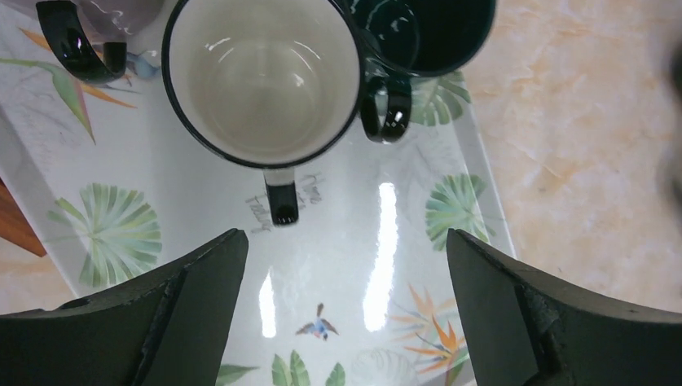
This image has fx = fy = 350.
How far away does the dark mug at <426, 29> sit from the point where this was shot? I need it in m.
0.250 m or so.
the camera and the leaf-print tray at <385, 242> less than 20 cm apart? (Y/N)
N.
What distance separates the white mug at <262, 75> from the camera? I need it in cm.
Approximately 24.4 cm.
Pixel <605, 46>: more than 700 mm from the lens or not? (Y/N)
N.
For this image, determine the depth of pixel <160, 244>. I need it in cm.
The depth is 24.7 cm.
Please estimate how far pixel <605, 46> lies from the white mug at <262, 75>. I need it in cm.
Roughly 30.9 cm in a straight line.
